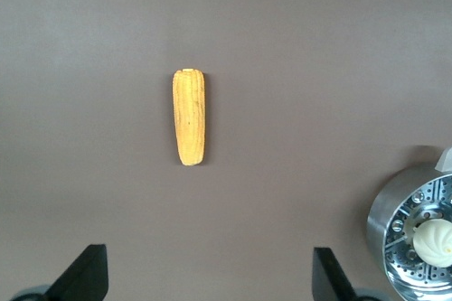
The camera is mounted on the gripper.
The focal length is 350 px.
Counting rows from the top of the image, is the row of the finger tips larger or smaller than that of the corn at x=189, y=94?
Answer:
The row number is larger for the finger tips.
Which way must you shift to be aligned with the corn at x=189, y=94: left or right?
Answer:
Left, I think.
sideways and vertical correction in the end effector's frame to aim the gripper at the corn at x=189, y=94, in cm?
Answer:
Go 5.9 cm left and 6.7 cm up.
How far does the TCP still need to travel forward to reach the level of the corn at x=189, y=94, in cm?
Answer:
About 39.4 cm.
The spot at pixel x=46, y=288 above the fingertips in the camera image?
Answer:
No.
